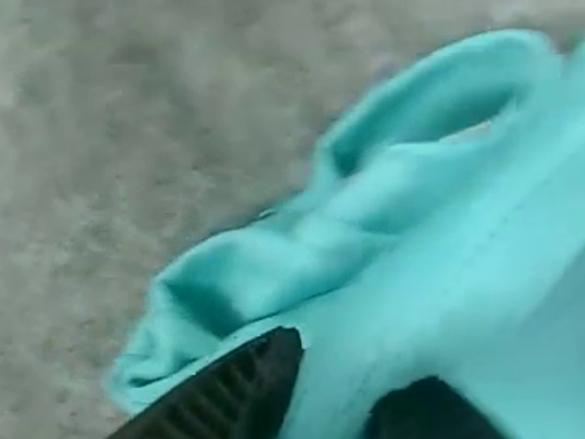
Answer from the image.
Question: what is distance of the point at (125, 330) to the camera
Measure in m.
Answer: 0.184

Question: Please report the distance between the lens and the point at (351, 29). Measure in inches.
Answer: 6.0

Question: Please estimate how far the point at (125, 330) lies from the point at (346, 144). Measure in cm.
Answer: 7.4

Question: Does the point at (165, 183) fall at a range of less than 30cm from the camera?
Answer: yes

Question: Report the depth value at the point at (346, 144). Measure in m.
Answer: 0.157

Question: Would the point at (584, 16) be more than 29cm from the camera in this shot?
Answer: no

